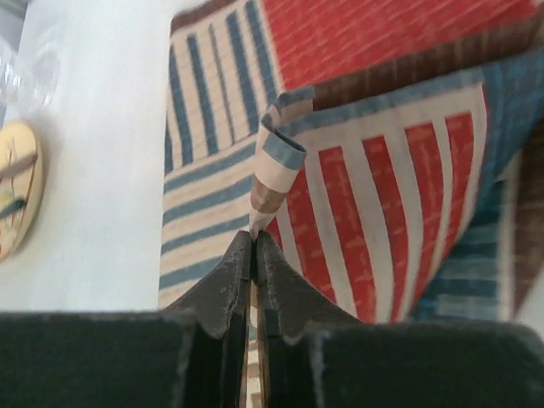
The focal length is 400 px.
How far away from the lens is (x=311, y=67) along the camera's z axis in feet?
0.962

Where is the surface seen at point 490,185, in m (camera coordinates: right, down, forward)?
(0.110, -0.009, 0.201)

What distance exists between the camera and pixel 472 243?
20.7 cm

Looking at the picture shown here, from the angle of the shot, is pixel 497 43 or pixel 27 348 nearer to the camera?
pixel 27 348

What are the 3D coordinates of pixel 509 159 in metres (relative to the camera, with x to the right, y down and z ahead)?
(0.119, -0.022, 0.201)

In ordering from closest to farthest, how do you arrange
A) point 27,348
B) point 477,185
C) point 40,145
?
point 27,348 → point 477,185 → point 40,145

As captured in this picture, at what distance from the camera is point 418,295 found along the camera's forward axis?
206mm

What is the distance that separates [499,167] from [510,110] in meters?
0.028

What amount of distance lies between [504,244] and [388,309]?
0.219 ft

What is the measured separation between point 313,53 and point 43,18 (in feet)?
1.773

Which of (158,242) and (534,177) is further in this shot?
(158,242)

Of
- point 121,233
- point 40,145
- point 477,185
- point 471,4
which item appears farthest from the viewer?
point 40,145

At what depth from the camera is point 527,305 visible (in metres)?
0.192

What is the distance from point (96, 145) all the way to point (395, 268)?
370 millimetres

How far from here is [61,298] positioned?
420mm

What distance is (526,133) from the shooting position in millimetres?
198

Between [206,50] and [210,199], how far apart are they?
14.6 centimetres

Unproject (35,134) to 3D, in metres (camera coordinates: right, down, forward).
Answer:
(-0.298, -0.088, 0.483)

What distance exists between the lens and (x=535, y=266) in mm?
191

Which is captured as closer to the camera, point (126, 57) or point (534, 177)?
point (534, 177)

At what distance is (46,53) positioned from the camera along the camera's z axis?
0.572m

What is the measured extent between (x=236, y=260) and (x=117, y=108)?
1.249ft

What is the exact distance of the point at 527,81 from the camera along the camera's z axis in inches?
7.45
